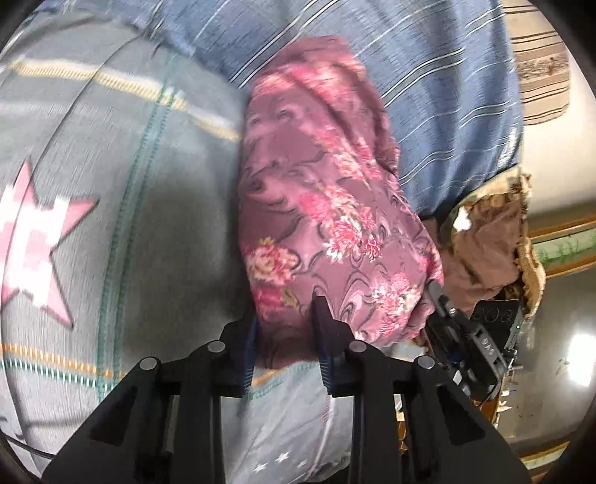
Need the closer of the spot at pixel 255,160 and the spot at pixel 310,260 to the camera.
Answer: The spot at pixel 310,260
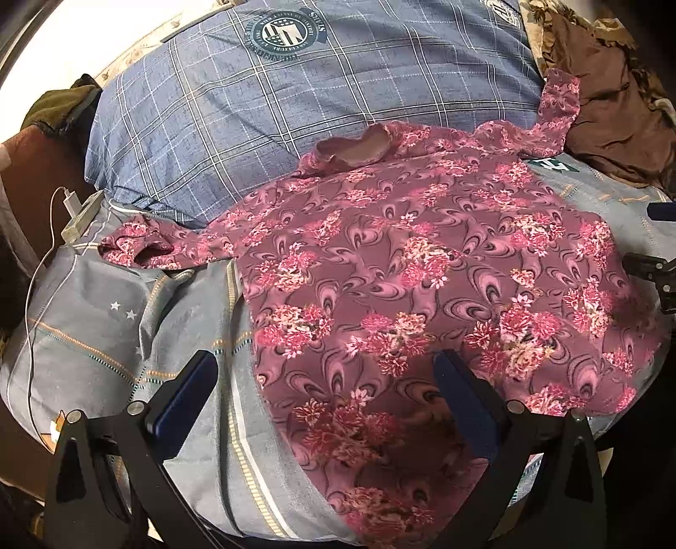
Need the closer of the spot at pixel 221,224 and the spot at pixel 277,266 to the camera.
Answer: The spot at pixel 277,266
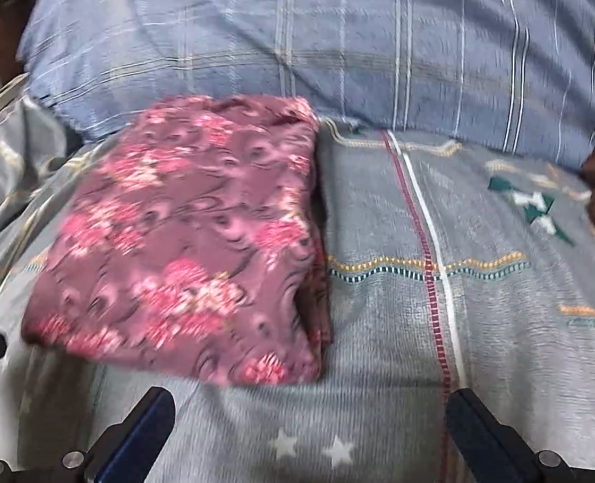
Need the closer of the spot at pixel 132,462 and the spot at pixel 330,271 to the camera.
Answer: The spot at pixel 132,462
